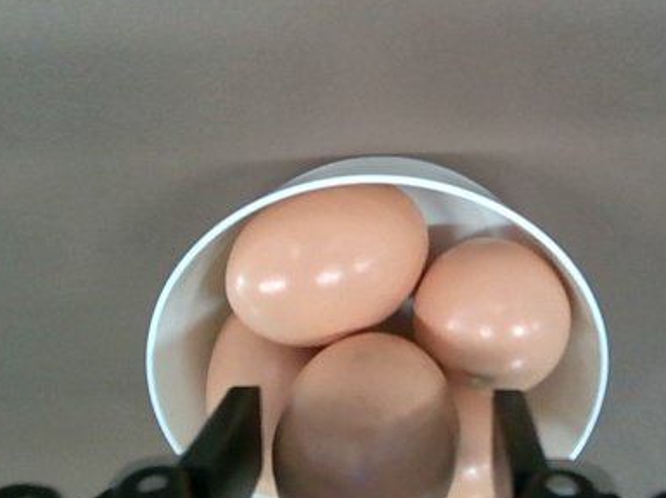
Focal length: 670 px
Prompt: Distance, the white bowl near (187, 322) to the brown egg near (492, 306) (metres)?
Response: 0.084

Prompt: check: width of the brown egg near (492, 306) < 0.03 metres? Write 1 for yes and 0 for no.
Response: 0

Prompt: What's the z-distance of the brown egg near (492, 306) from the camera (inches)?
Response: 6.9

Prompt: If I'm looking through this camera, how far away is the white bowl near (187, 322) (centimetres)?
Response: 18.5

